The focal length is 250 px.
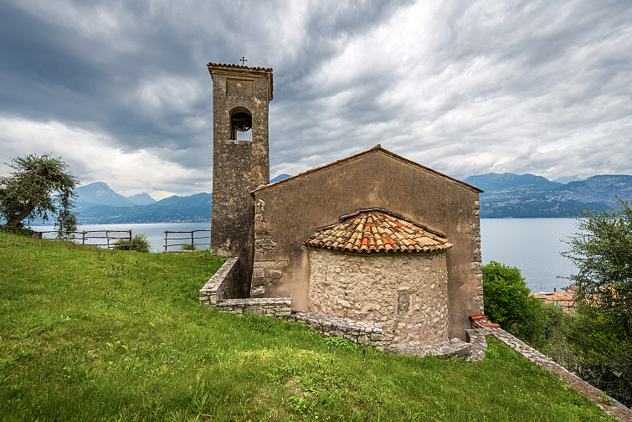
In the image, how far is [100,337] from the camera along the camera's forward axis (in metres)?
4.24

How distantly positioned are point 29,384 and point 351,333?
212 inches

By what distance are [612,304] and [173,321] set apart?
13.7 metres

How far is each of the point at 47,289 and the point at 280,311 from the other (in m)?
5.46

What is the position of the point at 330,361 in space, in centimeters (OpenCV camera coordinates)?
(26, 271, 447)

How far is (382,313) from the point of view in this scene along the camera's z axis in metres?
6.67

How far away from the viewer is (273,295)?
793 centimetres

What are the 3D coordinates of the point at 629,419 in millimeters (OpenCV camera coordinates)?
(5670, 3759, 4552)

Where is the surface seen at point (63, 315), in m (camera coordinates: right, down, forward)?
(-4.72, 1.95, 4.57)

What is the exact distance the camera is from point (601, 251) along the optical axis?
8974mm

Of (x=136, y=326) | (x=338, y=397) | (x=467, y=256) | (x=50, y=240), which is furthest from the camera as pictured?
(x=50, y=240)

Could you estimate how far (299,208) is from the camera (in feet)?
26.8

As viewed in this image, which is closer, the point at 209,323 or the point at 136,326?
the point at 136,326

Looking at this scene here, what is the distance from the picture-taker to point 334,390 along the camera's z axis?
3.60 metres

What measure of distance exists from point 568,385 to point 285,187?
8.40 meters

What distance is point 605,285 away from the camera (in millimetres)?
8873

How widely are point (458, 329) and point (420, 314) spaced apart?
265cm

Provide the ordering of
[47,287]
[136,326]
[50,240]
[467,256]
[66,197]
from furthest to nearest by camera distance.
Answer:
[66,197] → [50,240] → [467,256] → [47,287] → [136,326]

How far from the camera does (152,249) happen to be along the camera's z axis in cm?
3084

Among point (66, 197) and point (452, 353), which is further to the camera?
point (66, 197)

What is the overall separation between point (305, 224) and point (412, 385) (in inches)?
197

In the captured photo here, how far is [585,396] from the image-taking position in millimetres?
5116

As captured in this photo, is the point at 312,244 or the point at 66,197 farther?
the point at 66,197
